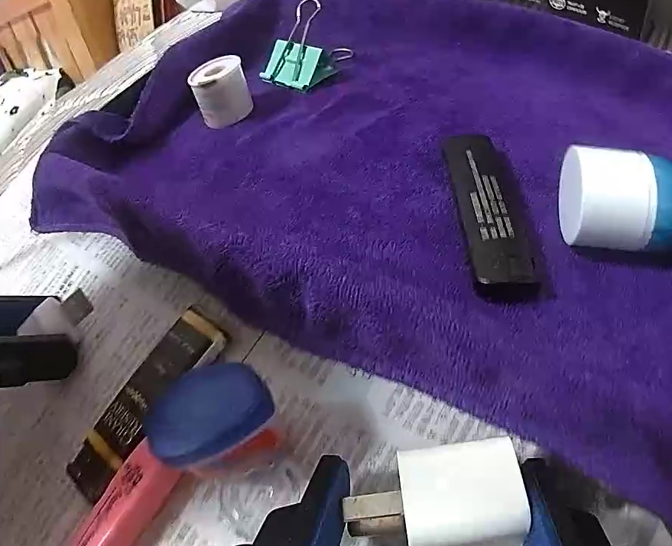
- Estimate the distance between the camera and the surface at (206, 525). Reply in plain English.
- The surface at (206, 525) sits about 12.6 centimetres away.
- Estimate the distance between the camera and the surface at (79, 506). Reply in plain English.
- The surface at (79, 506) sits about 13.5 centimetres away.
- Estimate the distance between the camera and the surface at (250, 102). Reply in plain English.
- The surface at (250, 102) sits about 24.9 centimetres away.
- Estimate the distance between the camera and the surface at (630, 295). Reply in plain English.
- The surface at (630, 295) sits about 13.8 centimetres away.
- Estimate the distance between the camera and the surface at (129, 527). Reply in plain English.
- The surface at (129, 527) sits about 12.1 centimetres away.
